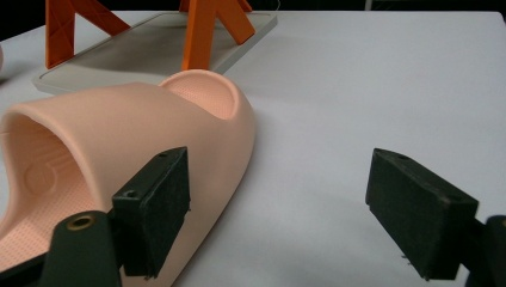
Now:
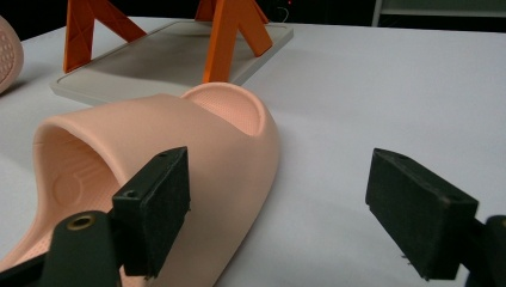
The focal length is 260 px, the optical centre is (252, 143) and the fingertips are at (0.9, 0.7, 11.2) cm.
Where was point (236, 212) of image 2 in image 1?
[207, 195]
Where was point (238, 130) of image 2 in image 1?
[211, 115]
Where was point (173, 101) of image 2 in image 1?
[144, 87]
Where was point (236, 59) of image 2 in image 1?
[218, 47]
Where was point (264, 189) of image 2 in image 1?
[237, 172]
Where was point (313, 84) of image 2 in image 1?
[294, 69]
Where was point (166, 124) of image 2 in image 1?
[134, 110]
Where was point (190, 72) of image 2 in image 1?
[173, 63]
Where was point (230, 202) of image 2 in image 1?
[201, 185]
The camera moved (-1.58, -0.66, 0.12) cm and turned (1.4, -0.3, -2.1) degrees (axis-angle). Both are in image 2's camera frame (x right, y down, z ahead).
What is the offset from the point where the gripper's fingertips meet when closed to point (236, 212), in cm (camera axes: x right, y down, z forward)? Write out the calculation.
In image 1: (207, 195)
Lens distortion: small
Without the rotation = (207, 195) rotated by (-1.4, 0.3, 2.1) degrees = (206, 200)
Disparity in x = 206 - 236 = -30 px
Pixels from centre = 206 - 252 = -46 px
Depth = (focal length * move right - pixels from centre * move ahead) / disparity = (260 * (-1.58) - (-46) * 0.12) / (-30) = (-410.8 - (-5.52)) / (-30) = -405.28 / (-30) = 13.5 cm
Right of the camera = (x - centre x) * depth / focal length = (236 - 252) * 13.5 / 260 = -0.8 cm
Down from the camera = (y - centre y) * depth / focal length = (212 - 143) * 13.5 / 260 = 3.6 cm
From the fingertips = (right, down, depth) - fingertips = (-0.8, 3.6, 13.5) - (0.9, 0.7, 11.2) = (-1.7, 2.9, 2.3) cm
Is that point where the fingertips would close? no
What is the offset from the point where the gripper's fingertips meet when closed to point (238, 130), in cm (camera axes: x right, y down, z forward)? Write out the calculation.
In image 1: (211, 115)
Lens distortion: small
Without the rotation = (211, 115) rotated by (-1.4, 0.3, 2.1) degrees = (213, 120)
Disparity in x = 213 - 238 = -25 px
Pixels from centre = 213 - 252 = -39 px
Depth = (focal length * move right - pixels from centre * move ahead) / disparity = (260 * (-1.58) - (-39) * 0.12) / (-25) = (-410.8 - (-4.68)) / (-25) = -406.12 / (-25) = 16.2 cm
Right of the camera = (x - centre x) * depth / focal length = (238 - 252) * 16.2 / 260 = -0.9 cm
Down from the camera = (y - centre y) * depth / focal length = (130 - 143) * 16.2 / 260 = -0.8 cm
From the fingertips = (right, down, depth) - fingertips = (-0.9, -0.8, 16.2) - (0.9, 0.7, 11.2) = (-1.8, -1.5, 5.0) cm
Is that point where the fingertips would close? no
